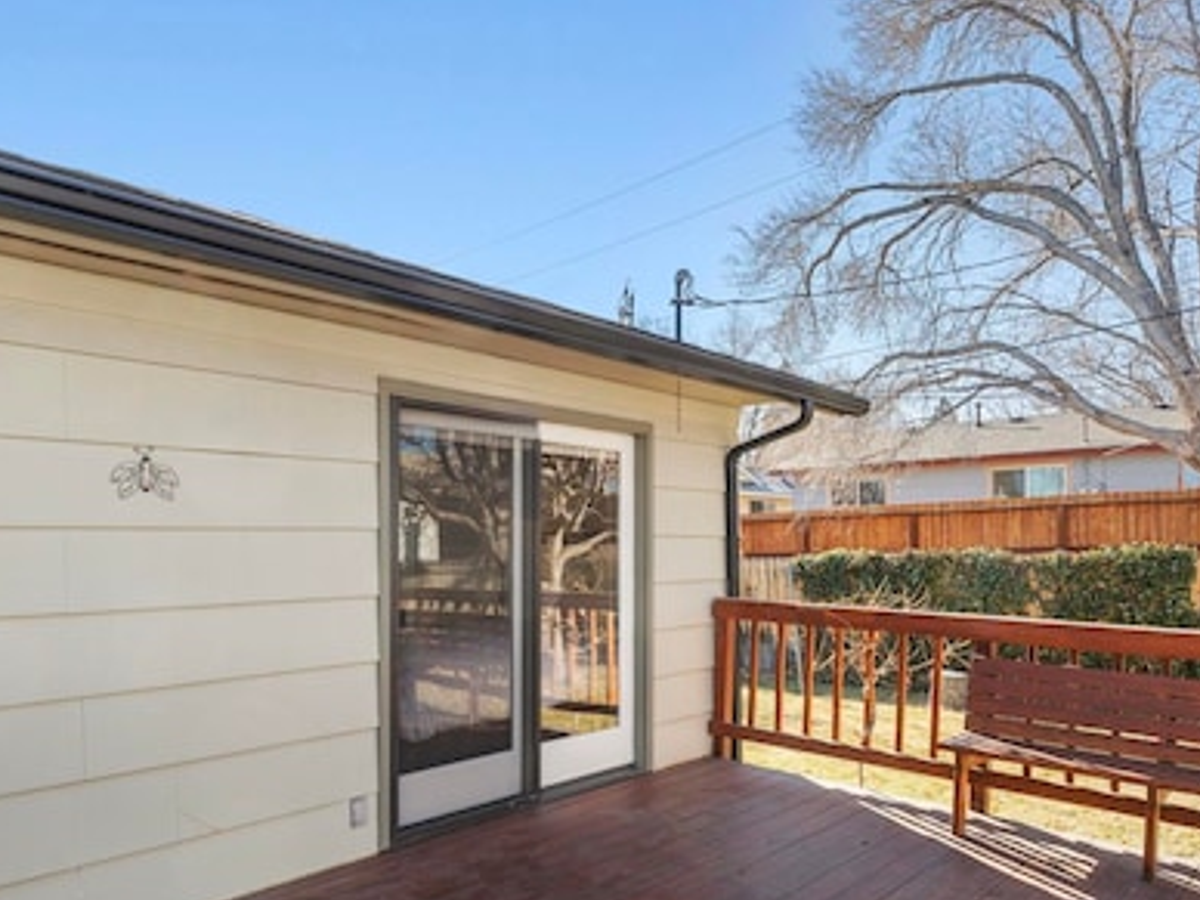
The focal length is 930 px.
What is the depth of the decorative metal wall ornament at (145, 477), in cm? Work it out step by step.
Endpoints: (109, 478), (180, 478)
Actual size ≈ 23.9 cm
Size in pixels = 180 - 109 = 71 px
Distance = focal length × actual size / size in pixels = 930 × 23.9 / 71 = 313.1 cm
